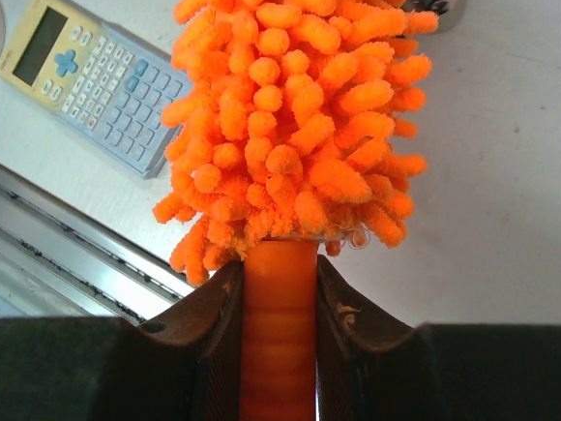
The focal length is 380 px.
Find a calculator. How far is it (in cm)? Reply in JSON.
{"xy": [105, 81], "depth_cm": 27.8}
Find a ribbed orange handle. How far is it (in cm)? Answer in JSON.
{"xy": [278, 386], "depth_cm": 10.9}
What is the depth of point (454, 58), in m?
0.246
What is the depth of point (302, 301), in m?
0.115
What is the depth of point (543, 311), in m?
0.230
